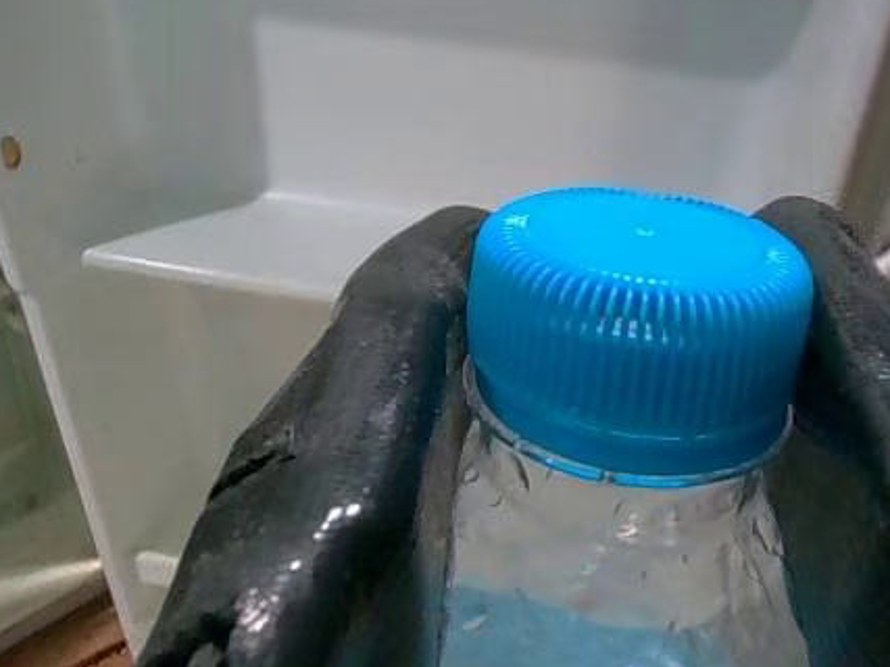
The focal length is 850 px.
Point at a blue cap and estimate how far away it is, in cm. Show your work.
Position in the image: (640, 319)
Opposite edges: (470, 314), (802, 353)
Size in the image = √((802 − 470)² + (353 − 314)²) = 334 px
Physical size ≈ 2.8 cm
Distance = focal length × physical size ÷ size in the image = 850 × 2.8 ÷ 334 = 7.1 cm
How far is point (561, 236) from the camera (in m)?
0.071
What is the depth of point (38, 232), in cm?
40.5
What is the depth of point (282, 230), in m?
0.432
